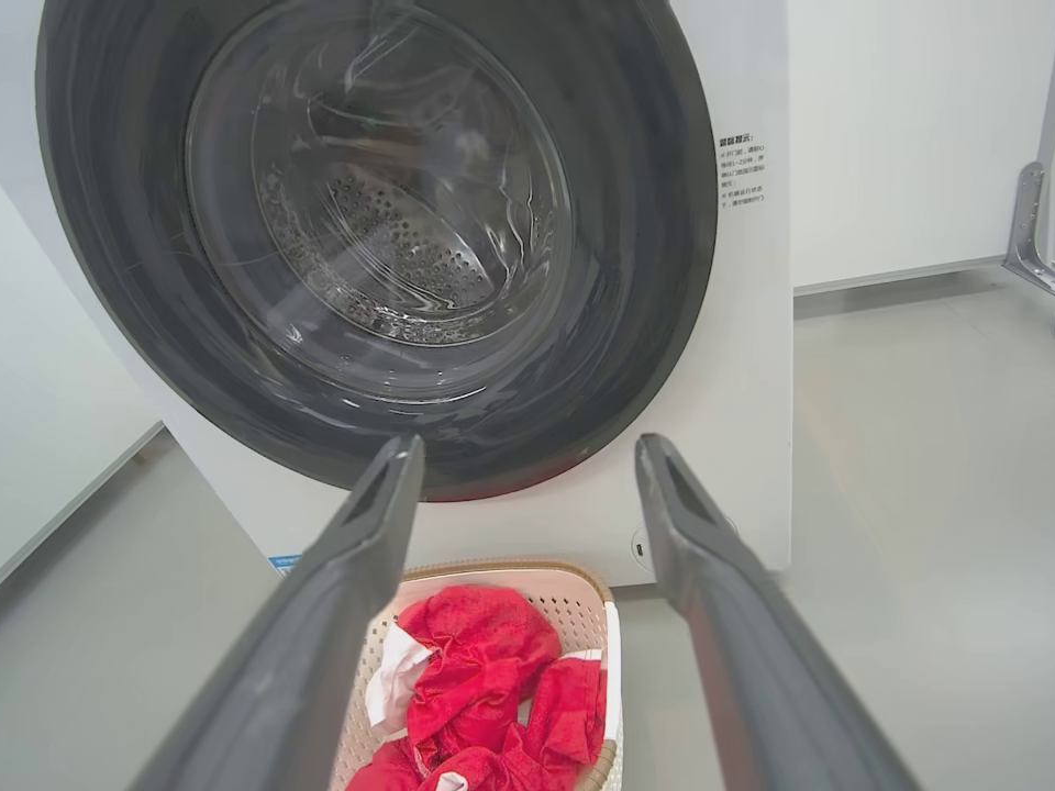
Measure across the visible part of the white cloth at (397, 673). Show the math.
Physical size ≈ 9.1 cm
Edges: (376, 733), (411, 637)
Apparent size = √((411 - 376)² + (733 - 637)²) = 102 px
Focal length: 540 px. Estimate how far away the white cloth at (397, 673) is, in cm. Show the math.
Depth = focal length · physical size / apparent size = 540 · 9.1 / 102 = 48.2 cm
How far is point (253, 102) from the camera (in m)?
0.380
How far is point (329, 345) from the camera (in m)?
0.503
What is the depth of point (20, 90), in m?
0.374
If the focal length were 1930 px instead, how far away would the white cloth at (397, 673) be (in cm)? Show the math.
Depth = focal length · physical size / apparent size = 1930 · 9.1 / 102 = 172.2 cm
